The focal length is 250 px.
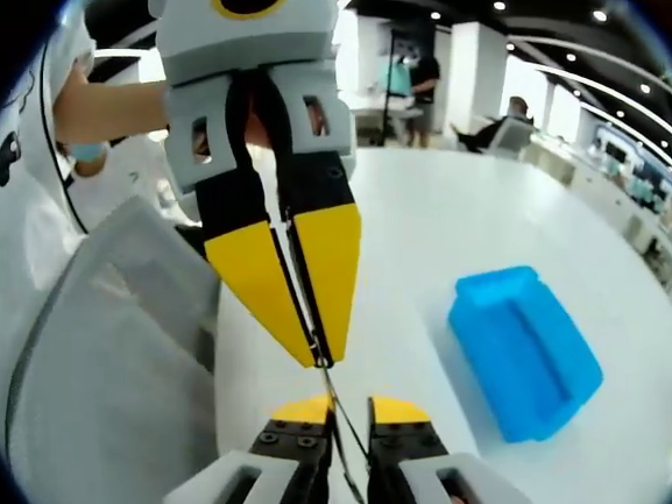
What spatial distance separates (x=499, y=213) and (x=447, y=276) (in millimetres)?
263

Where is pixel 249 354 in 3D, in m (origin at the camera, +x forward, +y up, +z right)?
(0.214, -0.098, -0.085)

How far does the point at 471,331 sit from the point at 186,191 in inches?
9.21

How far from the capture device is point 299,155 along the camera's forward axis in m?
0.080

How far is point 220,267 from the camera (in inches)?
2.75

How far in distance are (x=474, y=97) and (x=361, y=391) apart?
155.02 inches

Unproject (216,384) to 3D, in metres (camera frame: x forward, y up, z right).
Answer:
(0.186, -0.121, -0.115)

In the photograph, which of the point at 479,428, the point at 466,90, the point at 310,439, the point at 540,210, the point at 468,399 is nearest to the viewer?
the point at 310,439

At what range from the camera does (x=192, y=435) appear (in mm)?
143

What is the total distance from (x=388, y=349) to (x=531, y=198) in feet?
2.033

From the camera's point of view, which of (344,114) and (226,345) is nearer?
(344,114)

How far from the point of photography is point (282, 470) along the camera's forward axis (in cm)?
4.4

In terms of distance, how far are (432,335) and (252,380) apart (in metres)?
0.182

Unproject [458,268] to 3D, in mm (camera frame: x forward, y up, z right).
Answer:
(302, -20, 164)

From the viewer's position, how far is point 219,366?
0.202 meters

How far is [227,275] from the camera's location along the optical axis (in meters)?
0.070

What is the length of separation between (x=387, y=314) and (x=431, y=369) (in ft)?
0.247

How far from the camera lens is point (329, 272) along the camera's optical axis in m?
0.078

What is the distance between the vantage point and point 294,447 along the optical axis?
58 mm

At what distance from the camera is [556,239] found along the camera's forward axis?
0.364 meters

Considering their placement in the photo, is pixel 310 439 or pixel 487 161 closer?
pixel 310 439

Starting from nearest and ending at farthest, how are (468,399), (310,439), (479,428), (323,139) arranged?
(310,439), (323,139), (479,428), (468,399)

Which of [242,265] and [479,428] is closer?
[242,265]
